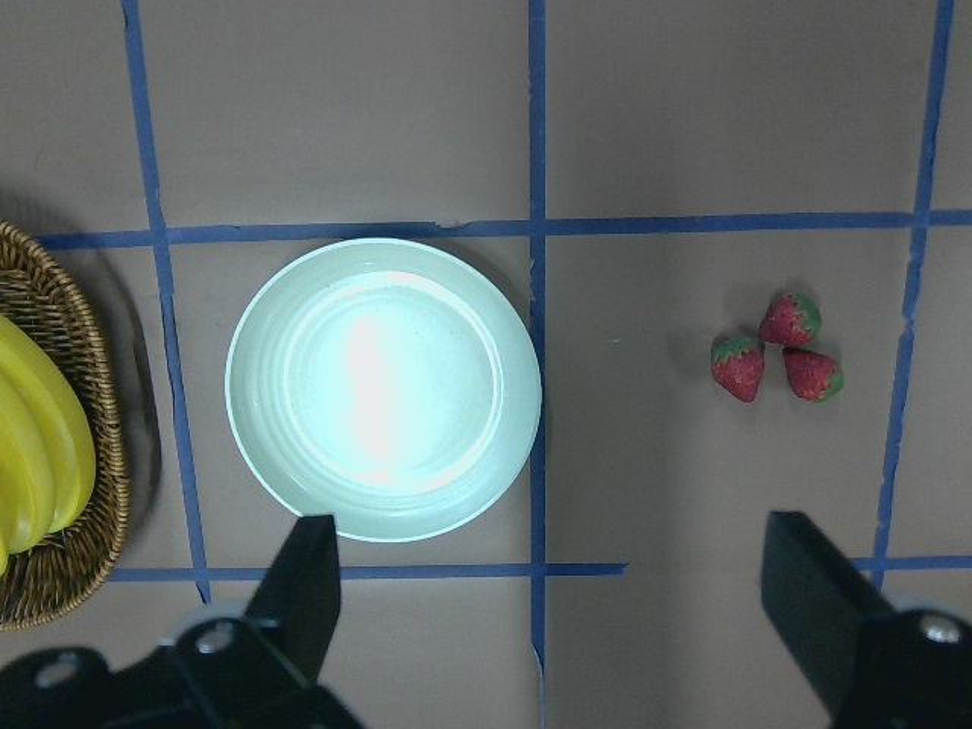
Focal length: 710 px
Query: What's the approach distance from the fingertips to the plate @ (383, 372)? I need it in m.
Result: 0.300 m forward.
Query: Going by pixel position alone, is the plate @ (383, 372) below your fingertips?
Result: No.
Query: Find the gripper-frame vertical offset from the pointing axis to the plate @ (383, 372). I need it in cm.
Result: The gripper's vertical error to the plate @ (383, 372), expressed in its own frame, is 3.1 cm down.
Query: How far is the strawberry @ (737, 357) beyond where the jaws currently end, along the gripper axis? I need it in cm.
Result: Estimated 28.4 cm.
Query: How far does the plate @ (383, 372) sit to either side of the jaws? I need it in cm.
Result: Roughly 9.3 cm to the left for the plate @ (383, 372).
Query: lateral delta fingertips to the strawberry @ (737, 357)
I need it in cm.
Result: Something like 12.9 cm to the right.
